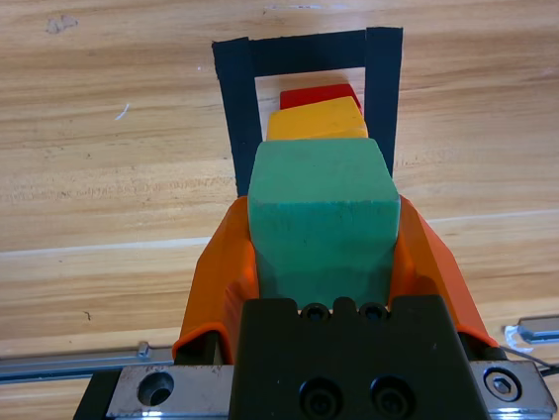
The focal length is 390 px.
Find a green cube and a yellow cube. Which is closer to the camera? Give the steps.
Green cube: pixel (321, 212), depth ≈ 10.4 cm
Yellow cube: pixel (315, 123), depth ≈ 16.6 cm
Comparison: 10.4 < 16.6
Closer to the camera: green cube
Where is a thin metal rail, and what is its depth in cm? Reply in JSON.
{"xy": [57, 361], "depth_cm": 33.0}
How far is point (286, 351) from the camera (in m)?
0.068
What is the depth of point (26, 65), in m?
0.211
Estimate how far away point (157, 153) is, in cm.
24.0
